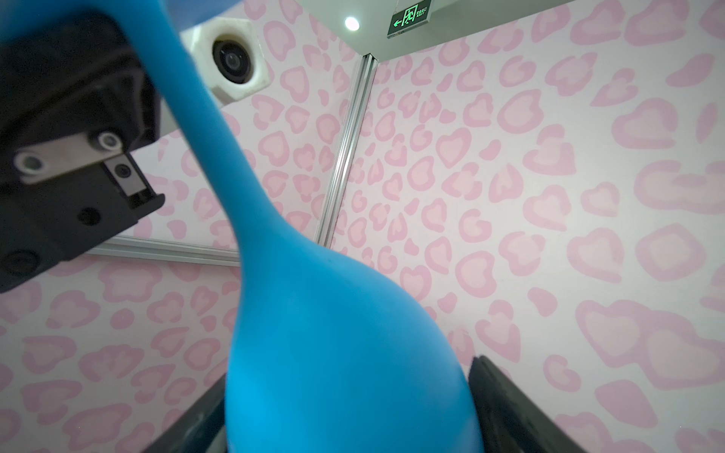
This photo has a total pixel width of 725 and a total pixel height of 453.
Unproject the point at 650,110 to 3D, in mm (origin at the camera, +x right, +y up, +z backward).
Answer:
(364, 139, -318)

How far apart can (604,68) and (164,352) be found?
894mm

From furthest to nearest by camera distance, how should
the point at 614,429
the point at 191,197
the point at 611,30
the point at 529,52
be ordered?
the point at 191,197
the point at 529,52
the point at 611,30
the point at 614,429

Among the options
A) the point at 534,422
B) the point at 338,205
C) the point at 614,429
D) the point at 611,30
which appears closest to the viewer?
the point at 534,422

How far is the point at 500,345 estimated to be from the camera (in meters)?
0.384

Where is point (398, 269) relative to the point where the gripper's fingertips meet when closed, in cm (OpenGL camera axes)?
(8.1, -3.2, -44.6)

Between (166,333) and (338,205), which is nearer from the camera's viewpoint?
(166,333)

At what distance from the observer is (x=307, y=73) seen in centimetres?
61.4

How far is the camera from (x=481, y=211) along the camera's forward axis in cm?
44.3

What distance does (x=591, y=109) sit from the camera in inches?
14.14

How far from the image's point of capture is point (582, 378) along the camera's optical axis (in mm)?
315

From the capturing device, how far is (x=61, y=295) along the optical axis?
419 millimetres

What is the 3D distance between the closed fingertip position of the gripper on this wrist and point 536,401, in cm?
38.2

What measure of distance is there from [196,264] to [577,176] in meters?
0.692

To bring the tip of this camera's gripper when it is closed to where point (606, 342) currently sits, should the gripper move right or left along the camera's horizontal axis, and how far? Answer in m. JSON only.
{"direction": "right", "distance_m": 0.300}

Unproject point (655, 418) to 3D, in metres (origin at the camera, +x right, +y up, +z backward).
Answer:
(0.316, -0.190, -0.270)

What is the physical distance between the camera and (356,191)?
67.3 cm

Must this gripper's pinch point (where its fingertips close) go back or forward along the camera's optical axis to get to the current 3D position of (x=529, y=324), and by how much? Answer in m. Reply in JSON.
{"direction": "forward", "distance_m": 0.269}

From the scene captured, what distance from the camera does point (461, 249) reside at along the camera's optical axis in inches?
17.88

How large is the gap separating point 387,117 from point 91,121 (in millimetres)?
621

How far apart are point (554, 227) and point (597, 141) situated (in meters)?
0.121

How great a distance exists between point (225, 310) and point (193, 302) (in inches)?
2.70

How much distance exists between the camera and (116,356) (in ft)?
1.572

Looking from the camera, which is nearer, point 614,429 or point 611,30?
point 614,429

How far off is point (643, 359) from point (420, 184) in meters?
0.391

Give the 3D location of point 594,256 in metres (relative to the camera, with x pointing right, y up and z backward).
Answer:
(0.305, -0.034, -0.330)

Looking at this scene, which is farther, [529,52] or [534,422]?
[529,52]
